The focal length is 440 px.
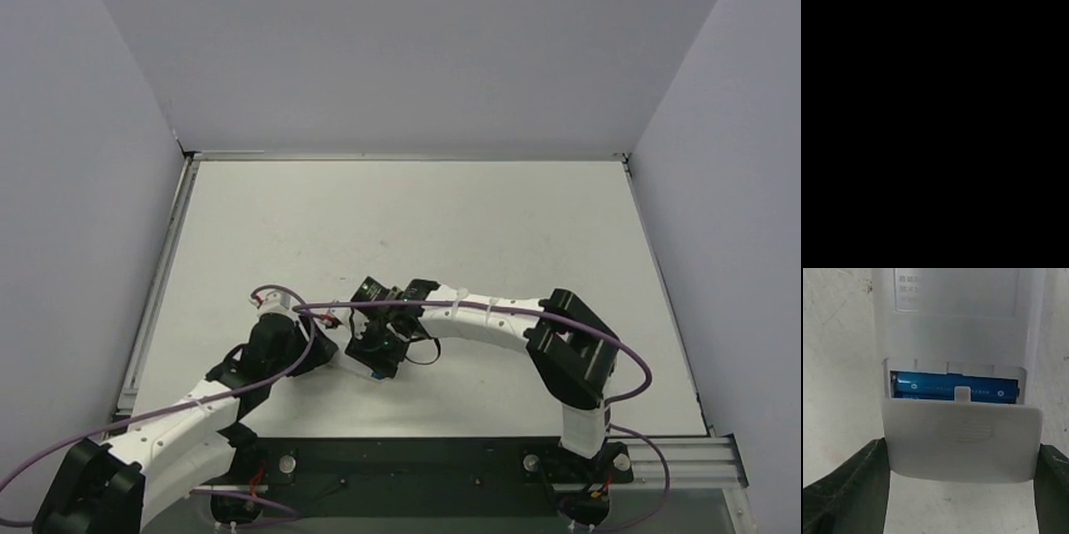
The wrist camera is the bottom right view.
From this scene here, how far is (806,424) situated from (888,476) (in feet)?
0.199

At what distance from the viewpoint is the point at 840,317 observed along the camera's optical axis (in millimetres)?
163

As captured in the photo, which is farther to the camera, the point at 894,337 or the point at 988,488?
the point at 988,488

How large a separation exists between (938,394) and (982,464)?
0.030 m

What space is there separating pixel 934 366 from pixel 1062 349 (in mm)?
47

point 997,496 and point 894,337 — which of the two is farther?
point 997,496

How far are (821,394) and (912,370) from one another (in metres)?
0.049

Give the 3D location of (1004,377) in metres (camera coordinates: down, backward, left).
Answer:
(-0.008, -0.148, -0.024)

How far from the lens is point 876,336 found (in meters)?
0.149

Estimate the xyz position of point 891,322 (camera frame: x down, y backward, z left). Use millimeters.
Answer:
(-25, -142, 14)

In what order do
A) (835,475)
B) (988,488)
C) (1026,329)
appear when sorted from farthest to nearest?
(988,488), (1026,329), (835,475)

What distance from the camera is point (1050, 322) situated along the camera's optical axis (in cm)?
15.2

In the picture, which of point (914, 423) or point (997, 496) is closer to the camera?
point (914, 423)

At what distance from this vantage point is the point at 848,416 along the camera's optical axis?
0.604ft

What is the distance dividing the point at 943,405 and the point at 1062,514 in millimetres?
50

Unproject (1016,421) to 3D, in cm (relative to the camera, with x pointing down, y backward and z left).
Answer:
(0.6, -13.2, -2.4)

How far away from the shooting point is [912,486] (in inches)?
7.75

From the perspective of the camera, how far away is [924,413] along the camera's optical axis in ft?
0.452

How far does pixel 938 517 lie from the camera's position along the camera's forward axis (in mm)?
204

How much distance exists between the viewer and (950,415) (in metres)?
0.136

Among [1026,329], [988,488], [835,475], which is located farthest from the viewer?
[988,488]

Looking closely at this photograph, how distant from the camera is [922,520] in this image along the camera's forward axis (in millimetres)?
206

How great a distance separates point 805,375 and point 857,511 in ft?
0.288
